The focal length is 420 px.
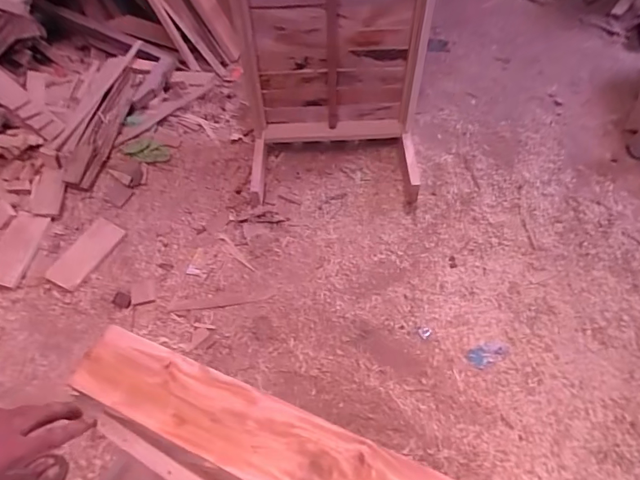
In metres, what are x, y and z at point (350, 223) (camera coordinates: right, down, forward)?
(0.114, -0.062, 1.556)

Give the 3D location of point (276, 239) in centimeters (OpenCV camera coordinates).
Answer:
(-15.8, -0.1, 151.7)

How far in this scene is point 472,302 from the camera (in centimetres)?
131.9

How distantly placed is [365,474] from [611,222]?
1.40 metres

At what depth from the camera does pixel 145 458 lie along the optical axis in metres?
0.50

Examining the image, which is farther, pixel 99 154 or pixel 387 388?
pixel 99 154

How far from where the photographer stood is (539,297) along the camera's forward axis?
4.266 ft

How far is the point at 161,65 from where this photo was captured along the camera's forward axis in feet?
5.83

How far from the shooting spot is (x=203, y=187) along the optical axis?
5.307ft

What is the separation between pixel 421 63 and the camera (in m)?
1.53

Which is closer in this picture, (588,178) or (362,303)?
(362,303)

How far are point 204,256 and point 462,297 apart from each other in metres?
0.87

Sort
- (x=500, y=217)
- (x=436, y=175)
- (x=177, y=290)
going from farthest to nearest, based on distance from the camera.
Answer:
(x=436, y=175) → (x=500, y=217) → (x=177, y=290)

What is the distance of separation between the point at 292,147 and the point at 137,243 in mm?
738

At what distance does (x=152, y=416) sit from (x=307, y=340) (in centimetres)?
79.0

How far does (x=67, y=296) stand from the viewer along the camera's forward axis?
4.362 ft

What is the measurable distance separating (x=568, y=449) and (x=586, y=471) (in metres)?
0.05

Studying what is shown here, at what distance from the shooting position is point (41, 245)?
4.527ft

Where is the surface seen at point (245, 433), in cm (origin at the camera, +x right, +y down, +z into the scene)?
(-8.7, 22.6, 48.9)

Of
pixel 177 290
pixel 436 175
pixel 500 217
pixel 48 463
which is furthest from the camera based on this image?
pixel 436 175

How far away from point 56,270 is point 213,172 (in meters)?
0.64

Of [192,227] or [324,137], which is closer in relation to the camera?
[192,227]

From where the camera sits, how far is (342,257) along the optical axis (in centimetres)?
145.2
